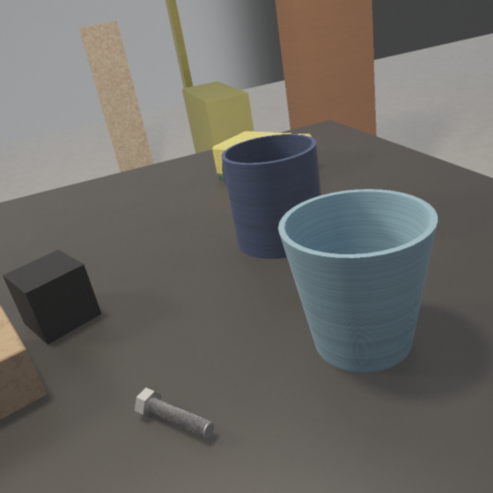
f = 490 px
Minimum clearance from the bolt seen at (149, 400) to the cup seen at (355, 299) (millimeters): 72
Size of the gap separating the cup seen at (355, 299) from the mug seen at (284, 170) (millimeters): 75
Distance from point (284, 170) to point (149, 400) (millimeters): 184
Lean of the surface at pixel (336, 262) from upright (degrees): 8
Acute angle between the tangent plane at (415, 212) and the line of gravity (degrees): 9
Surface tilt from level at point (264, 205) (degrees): 90
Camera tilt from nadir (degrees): 63
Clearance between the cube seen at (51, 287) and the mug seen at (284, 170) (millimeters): 121
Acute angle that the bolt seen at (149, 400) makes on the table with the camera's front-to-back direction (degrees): 52
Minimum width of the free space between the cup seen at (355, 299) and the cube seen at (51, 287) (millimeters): 150
